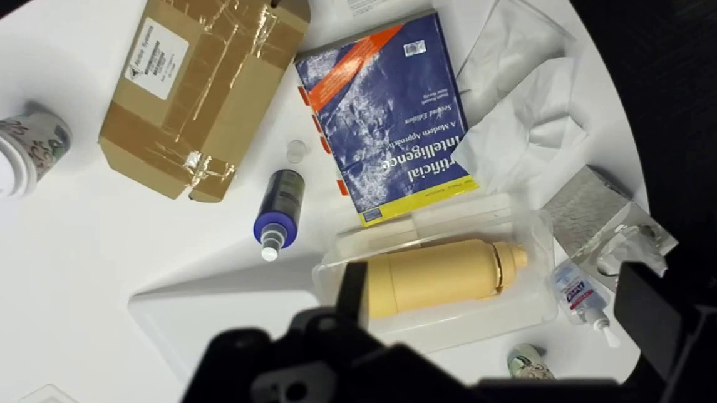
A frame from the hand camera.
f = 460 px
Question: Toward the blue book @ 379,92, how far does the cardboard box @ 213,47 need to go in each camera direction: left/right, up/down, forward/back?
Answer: right: 182 millimeters, down: 30 millimeters, forward: 71 millimeters

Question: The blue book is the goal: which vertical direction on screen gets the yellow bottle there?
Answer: up

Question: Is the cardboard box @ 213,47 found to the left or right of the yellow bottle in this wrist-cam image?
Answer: left

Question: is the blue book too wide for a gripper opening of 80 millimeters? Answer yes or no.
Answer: yes

